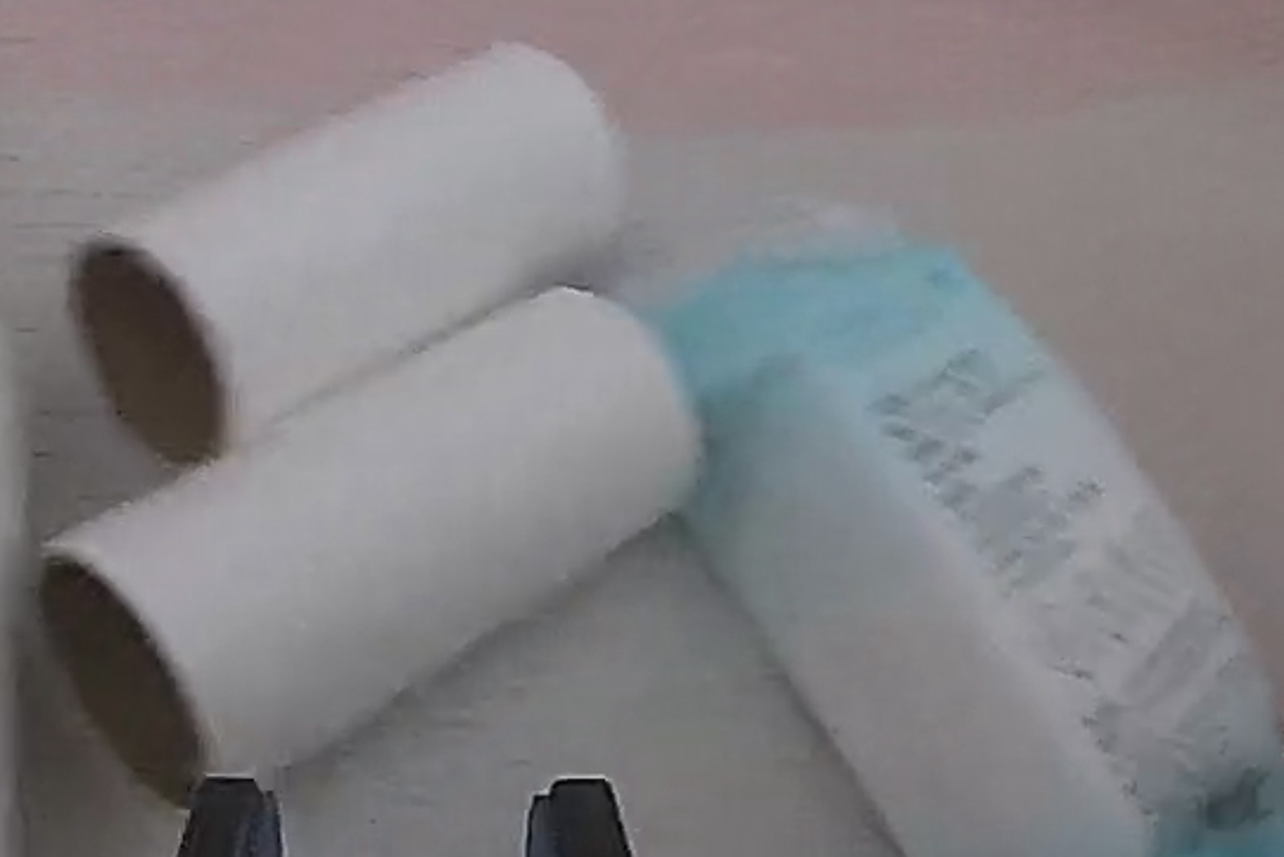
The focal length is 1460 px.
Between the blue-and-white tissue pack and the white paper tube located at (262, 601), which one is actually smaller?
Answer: The white paper tube
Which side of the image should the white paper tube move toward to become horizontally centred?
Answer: Right
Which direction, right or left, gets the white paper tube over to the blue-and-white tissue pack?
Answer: Right
